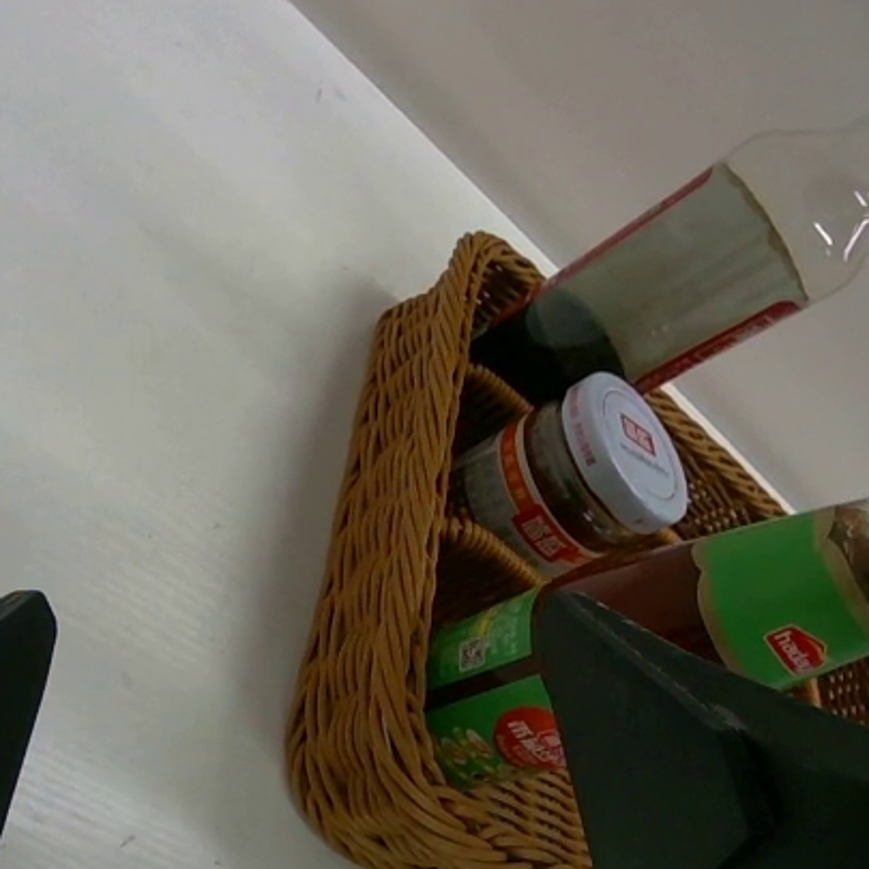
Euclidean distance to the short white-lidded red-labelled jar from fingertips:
171 millimetres.
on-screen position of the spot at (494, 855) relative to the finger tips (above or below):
Below.
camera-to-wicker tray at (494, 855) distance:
233 millimetres.
